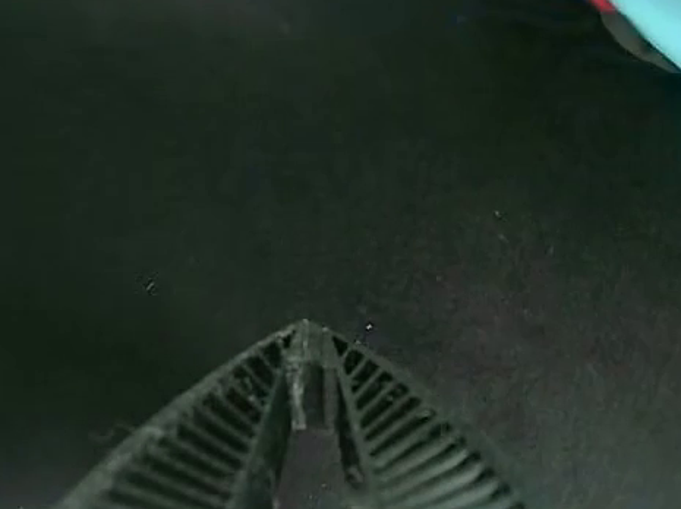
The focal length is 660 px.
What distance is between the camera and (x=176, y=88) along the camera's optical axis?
23.3cm

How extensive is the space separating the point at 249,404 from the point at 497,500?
42 millimetres

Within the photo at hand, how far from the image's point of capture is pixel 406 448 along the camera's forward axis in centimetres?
9.8

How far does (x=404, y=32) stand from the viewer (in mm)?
236

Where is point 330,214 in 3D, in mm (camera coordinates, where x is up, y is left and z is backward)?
(15, 4, -242)

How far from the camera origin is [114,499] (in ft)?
0.29

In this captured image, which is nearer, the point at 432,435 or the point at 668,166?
the point at 432,435

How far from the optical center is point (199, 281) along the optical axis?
24.1 cm

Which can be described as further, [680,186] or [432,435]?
[680,186]

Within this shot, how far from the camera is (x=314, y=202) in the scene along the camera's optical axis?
0.24 m

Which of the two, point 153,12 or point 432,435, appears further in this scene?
point 153,12

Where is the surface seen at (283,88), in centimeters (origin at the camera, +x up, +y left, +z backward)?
(5.9, 2.0, -23.6)

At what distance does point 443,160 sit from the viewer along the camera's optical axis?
0.24m

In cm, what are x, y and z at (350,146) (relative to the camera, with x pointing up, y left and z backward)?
(3.9, -0.4, -24.0)

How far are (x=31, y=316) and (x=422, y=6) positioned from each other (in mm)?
177

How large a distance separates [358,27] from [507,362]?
137 mm

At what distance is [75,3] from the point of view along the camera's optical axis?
228 mm

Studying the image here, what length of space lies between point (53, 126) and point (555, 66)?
180 mm

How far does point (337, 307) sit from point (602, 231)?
0.10 m

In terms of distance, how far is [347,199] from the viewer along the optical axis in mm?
242
